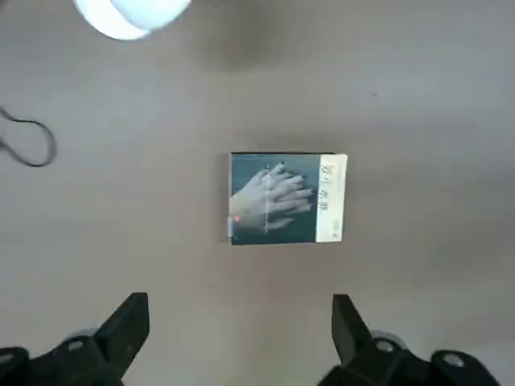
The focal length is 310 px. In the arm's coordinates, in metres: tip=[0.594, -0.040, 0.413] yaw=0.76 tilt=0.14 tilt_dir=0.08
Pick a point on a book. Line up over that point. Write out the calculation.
Book: at (286, 196)
Spot straight below the gripper: (233, 180)
Gap right in the picture: about 0.094 m
Gap up in the picture: about -0.034 m
Picture right, in the arm's axes = (cos(yaw), sin(yaw)) = (cos(0.76), sin(0.76)) = (0.725, 0.689)
Picture up, in the arm's axes = (-sin(yaw), cos(yaw)) = (-0.689, 0.725)
Move = gap right * picture right + gap up * picture up = 0.094 * (0.725, 0.689) + (-0.034) * (-0.689, 0.725) = (0.092, 0.040) m
Goal = tip + move = (0.594, -0.040) + (0.092, 0.040) = (0.686, 0.000) m
Distance to move = sqrt(0.092^2 + 0.040^2) = 0.100 m
Lined up already (within 0.02 m)? 0.100 >= 0.02, so no
